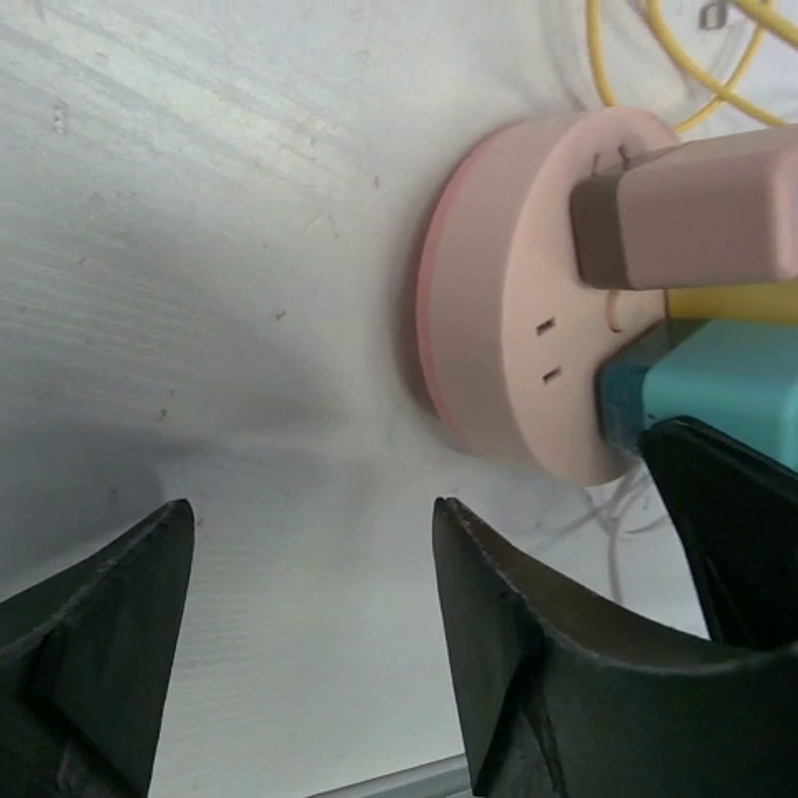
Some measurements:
<question>Would pulling the teal plug @ [738, 391] toward the round pink socket @ [506, 318] mean dragging it to the left in the image?
A) yes B) no</question>
<answer>A</answer>
<question>Numbering the items starting from the image's left edge, which gets number 1, the round pink socket @ [506, 318] or the teal plug @ [738, 391]?
A) the round pink socket B) the teal plug</question>
<answer>A</answer>
